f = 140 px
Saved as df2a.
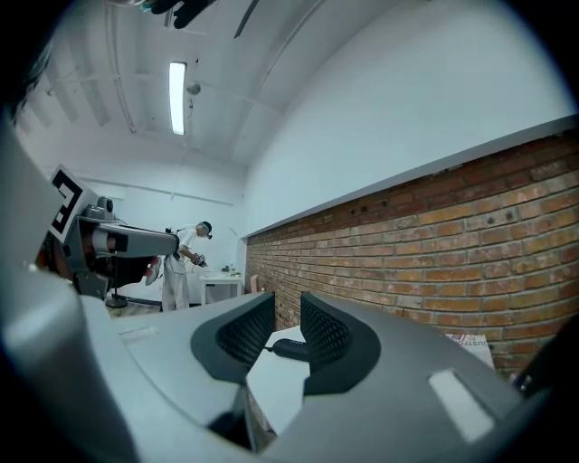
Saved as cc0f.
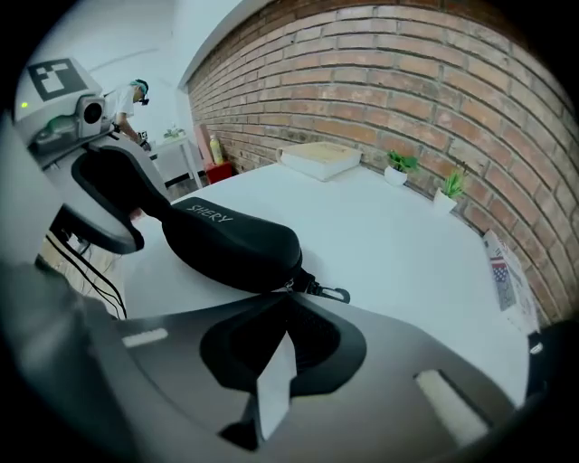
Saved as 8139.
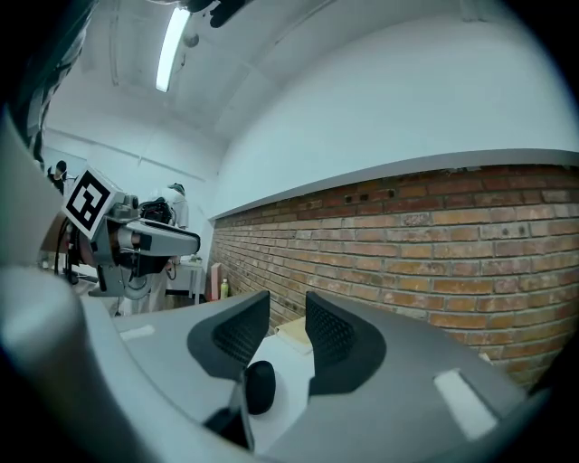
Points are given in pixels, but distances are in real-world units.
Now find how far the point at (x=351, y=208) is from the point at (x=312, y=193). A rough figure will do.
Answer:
1 ft
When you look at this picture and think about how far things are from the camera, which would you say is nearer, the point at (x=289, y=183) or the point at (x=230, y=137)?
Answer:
the point at (x=289, y=183)
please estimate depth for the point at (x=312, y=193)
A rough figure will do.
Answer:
3 ft
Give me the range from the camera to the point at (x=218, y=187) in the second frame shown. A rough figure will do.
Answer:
1 ft
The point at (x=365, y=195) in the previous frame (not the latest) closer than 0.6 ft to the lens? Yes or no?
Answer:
no
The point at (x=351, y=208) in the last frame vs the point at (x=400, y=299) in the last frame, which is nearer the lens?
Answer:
the point at (x=400, y=299) in the last frame
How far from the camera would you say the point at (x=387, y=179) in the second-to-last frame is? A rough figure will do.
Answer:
1 ft
